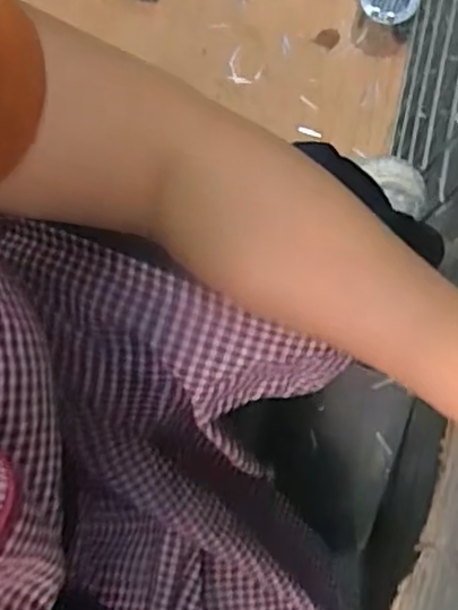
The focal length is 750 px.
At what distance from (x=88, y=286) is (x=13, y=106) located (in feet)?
0.55

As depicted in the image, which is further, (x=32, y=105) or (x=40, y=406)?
(x=40, y=406)

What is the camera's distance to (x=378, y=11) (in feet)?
3.44

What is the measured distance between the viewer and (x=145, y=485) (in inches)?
21.09

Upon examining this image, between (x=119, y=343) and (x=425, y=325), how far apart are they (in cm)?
18.5

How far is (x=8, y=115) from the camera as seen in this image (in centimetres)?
29.4

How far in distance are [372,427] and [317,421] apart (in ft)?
0.28

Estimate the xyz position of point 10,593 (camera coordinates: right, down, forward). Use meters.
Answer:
(-0.090, 0.119, 0.323)

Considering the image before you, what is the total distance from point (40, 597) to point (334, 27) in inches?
41.36

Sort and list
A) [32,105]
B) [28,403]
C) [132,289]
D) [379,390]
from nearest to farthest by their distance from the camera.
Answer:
[32,105], [28,403], [132,289], [379,390]

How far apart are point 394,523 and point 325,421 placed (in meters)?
0.17

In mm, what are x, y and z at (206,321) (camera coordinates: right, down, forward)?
(-13, 9, 436)

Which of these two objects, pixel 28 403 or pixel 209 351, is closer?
pixel 28 403

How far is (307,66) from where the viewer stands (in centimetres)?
118.5

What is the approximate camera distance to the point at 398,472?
1.10m

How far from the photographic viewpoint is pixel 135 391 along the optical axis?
1.590 feet

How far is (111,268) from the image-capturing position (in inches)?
17.38

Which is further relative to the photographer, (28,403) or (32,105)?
(28,403)

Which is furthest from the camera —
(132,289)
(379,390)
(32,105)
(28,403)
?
(379,390)

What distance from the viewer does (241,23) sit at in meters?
1.20

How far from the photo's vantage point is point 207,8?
120.1 cm

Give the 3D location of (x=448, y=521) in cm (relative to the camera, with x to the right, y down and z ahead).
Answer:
(12.7, 12.4, 44.8)

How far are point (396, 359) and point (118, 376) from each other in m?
0.19
